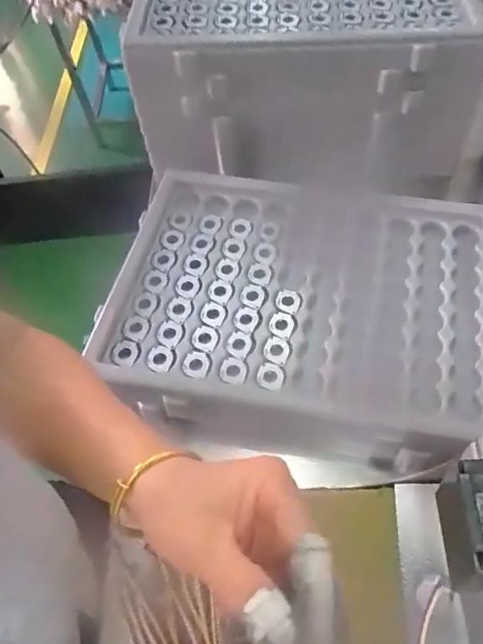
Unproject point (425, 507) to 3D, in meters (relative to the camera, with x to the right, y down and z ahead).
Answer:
(0.143, 0.144, 0.395)

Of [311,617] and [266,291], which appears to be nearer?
[311,617]

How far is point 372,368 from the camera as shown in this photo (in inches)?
19.33

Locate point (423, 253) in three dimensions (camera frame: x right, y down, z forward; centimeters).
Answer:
(20.1, -7.5, 55.9)

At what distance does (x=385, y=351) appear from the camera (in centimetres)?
49.8

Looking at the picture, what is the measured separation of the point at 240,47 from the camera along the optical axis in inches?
21.97

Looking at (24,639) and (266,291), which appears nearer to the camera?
(24,639)

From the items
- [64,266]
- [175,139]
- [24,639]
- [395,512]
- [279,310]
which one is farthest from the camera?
[64,266]

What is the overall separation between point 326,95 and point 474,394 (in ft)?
1.145

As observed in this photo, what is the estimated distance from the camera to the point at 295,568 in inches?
8.77

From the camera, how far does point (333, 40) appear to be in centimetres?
55.1

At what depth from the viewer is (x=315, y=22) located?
59.9 centimetres

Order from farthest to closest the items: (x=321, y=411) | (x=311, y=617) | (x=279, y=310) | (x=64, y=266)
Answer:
(x=64, y=266), (x=279, y=310), (x=321, y=411), (x=311, y=617)

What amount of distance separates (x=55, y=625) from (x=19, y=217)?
86.6 cm

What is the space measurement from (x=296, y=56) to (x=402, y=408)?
1.223 ft

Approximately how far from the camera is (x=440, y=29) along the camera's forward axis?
1.808 ft

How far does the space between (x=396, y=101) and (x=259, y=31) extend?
17.4 centimetres

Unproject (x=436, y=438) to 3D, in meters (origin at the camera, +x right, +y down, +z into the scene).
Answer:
(0.167, 0.099, 0.434)

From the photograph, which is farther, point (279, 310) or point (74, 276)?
point (74, 276)

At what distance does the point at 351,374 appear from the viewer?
0.490 m

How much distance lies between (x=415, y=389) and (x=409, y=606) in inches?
7.10

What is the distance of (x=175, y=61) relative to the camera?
574 millimetres

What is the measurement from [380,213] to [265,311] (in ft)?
0.634
